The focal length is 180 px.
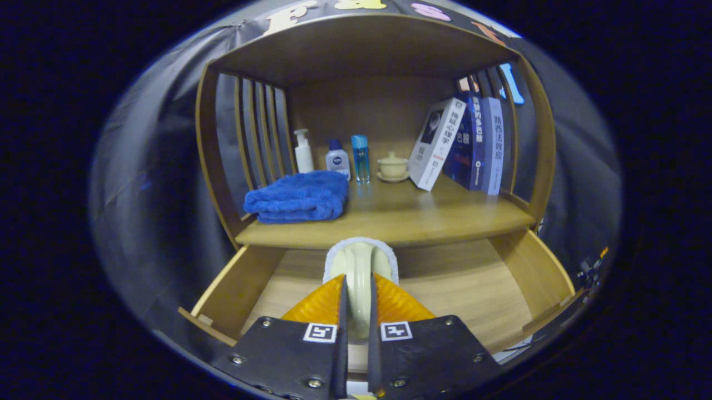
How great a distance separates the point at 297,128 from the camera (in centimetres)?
48.8

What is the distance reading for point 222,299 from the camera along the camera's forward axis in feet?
0.59

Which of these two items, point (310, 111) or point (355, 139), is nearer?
point (355, 139)

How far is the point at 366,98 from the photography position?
438mm

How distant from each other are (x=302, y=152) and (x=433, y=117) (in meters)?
0.36

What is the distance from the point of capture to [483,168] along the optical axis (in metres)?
0.33

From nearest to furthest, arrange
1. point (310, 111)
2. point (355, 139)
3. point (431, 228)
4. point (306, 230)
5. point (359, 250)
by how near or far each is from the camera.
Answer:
point (359, 250) < point (431, 228) < point (306, 230) < point (355, 139) < point (310, 111)

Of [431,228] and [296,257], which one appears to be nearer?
[431,228]

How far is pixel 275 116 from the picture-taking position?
1.243 feet

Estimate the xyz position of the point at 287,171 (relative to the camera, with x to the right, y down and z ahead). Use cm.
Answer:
(-19.7, -11.2, 46.6)

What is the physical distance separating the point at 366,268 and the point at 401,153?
1.509 ft

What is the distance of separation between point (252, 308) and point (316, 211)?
0.25m

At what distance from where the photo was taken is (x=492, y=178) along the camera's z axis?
31.7 cm

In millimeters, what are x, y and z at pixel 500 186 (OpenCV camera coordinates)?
(319, -53, 320)

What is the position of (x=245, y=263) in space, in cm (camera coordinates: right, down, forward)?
(-19.4, 10.9, 25.3)

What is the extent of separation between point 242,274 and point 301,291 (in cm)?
11.4

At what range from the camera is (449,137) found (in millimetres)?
326

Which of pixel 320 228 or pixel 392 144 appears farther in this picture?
pixel 392 144

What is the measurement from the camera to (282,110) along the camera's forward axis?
42.3 centimetres

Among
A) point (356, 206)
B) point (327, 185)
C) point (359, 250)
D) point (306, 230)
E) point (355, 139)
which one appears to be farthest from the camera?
point (355, 139)

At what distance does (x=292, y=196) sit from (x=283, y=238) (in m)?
0.08

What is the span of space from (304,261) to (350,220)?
16.9cm

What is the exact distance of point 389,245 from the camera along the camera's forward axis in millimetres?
233
